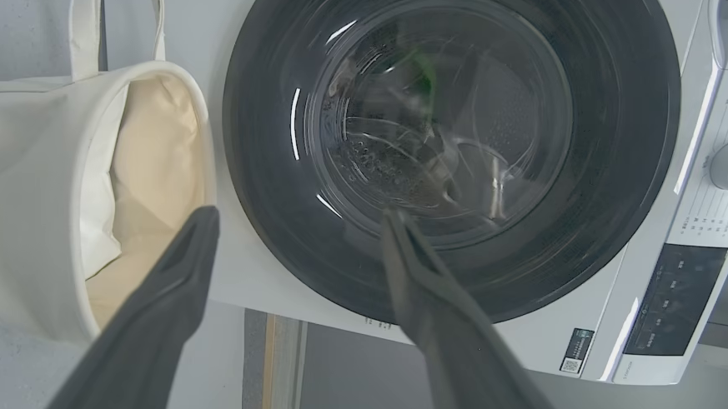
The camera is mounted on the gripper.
camera-to-spot at <586, 276> distance (centimetres): 48.1
camera range to the spot at <626, 296> (centimetres): 55.1
distance from camera to the spot at <572, 172> (centimetres): 47.8
the spot at <538, 3>/the spot at <513, 296> farther from lens: spot at <513, 296>
